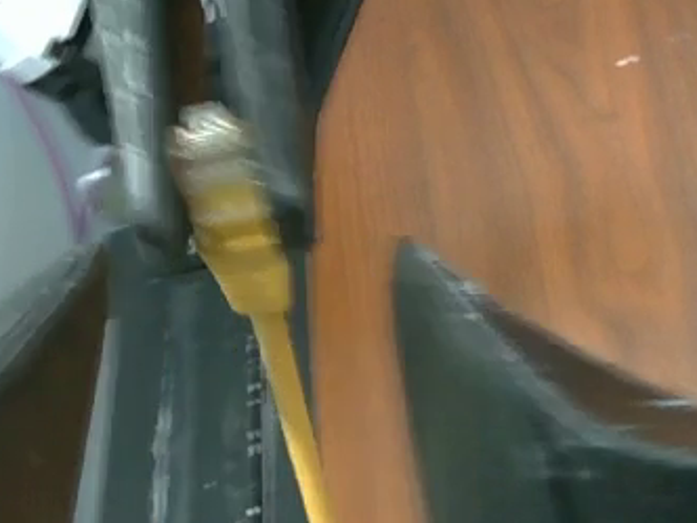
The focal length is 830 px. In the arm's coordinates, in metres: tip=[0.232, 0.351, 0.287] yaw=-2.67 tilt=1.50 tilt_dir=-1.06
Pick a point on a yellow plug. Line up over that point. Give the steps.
Yellow plug: pixel (240, 246)
Going straight down, the gripper lands at: (246, 255)
Gap right in the picture ≈ 0.016 m
Gap up in the picture ≈ -0.014 m
Picture right, in the arm's axes = (cos(yaw), sin(yaw)) = (cos(-2.67), sin(-2.67)) = (-0.891, -0.454)
Picture up, in the arm's axes = (-sin(yaw), cos(yaw)) = (0.454, -0.891)
Move = gap right · picture right + gap up · picture up = 0.016 · (-0.891, -0.454) + (-0.014) · (0.454, -0.891) = (-0.021, 0.005) m
Goal = tip + move = (0.232, 0.351) + (-0.021, 0.005) = (0.211, 0.356) m
Distance to move = √((-0.021)² + 0.005²) = 0.022 m
Lined up already (within 0.02 m)? 0.022 ≥ 0.02, so no
